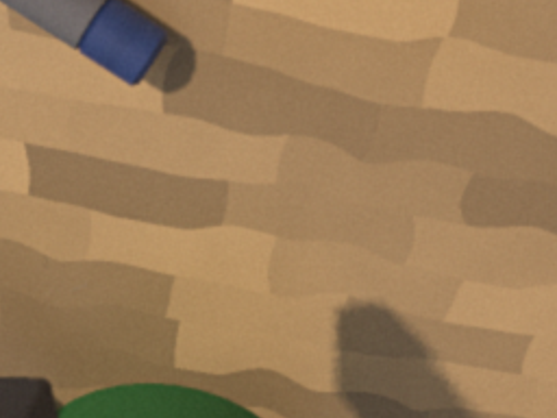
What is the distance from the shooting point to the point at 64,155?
167mm

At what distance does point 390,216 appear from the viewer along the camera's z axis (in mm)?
167

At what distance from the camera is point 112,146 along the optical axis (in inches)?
6.48

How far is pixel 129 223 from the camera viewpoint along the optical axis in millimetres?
173

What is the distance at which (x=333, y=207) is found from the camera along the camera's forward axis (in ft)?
0.547
